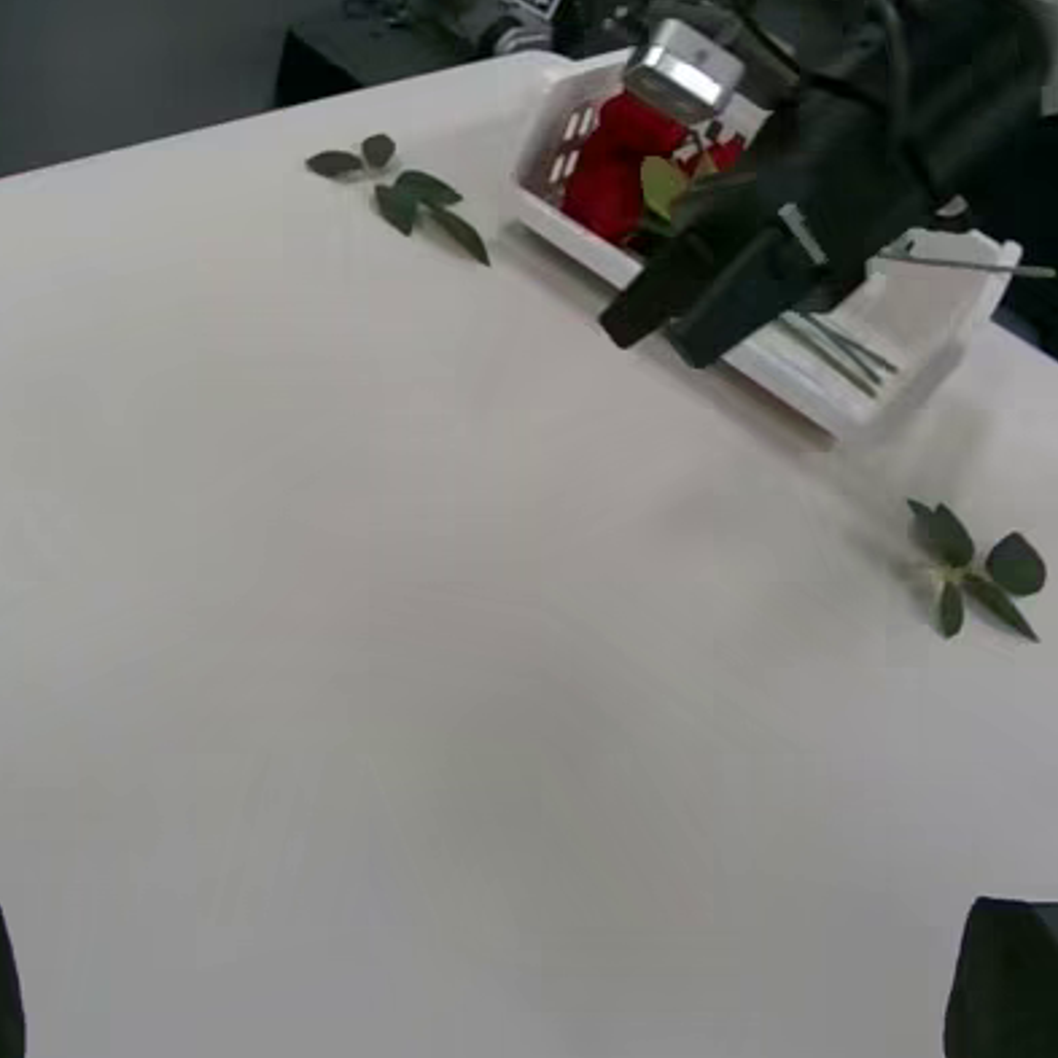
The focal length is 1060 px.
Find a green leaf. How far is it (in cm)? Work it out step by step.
Position in the image: (1016, 566)
Endpoints: (996, 546), (1041, 592)
Span in pixels = sqrt((1041 - 996)^2 + (592 - 546)^2) = 64 px
Real span ≈ 4.3 cm
Distance = focal length * real span / span in pixels = 1060 * 4.3 / 64 = 71.2 cm
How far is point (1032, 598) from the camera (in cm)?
71.3
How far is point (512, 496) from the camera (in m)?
0.606
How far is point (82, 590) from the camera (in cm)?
46.0
